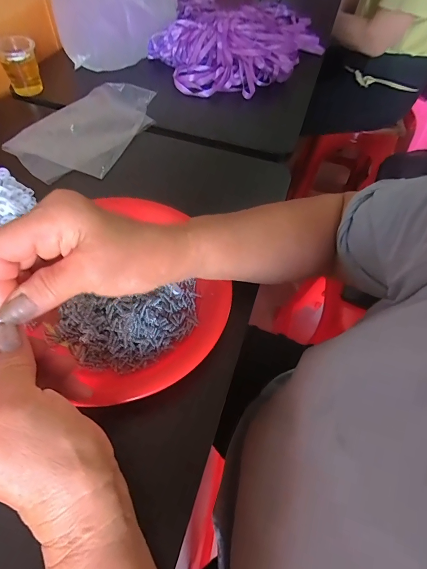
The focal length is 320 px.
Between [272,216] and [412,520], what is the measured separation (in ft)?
0.77

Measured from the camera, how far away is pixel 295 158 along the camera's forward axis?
1.49 meters

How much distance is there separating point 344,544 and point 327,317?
663 millimetres

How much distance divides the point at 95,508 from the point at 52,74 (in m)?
0.66

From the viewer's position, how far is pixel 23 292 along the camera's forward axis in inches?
7.65

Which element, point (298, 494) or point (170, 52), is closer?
point (298, 494)

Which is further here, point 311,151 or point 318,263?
point 311,151

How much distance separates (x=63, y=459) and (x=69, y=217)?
4.93 inches

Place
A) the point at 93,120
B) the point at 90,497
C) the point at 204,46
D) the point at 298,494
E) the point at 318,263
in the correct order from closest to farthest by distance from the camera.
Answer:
1. the point at 90,497
2. the point at 298,494
3. the point at 318,263
4. the point at 93,120
5. the point at 204,46

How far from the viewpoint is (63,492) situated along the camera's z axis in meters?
0.15

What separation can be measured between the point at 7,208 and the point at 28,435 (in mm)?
310

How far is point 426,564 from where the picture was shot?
15.0cm

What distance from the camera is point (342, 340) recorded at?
279 mm

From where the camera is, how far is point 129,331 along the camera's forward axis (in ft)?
0.92

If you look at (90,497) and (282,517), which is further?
(282,517)

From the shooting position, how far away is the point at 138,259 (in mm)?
198

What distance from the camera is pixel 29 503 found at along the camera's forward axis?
150mm

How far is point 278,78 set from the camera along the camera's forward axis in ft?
1.93

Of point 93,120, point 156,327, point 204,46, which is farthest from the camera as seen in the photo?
point 204,46

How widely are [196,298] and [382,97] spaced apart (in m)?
1.07

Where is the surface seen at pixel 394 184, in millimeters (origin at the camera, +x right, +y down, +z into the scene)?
(165, -91, 304)

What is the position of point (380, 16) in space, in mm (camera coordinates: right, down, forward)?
(411, -663, 824)

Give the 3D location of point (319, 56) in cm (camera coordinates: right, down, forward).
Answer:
(21.5, -46.6, 67.4)
